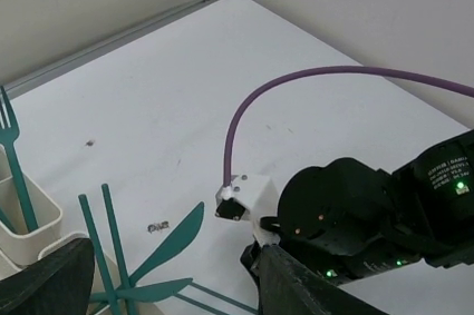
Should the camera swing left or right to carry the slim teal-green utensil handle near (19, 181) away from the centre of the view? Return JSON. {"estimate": "right"}
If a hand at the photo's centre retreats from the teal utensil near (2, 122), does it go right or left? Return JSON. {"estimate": "right"}
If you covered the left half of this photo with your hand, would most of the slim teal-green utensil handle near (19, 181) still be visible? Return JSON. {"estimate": "no"}
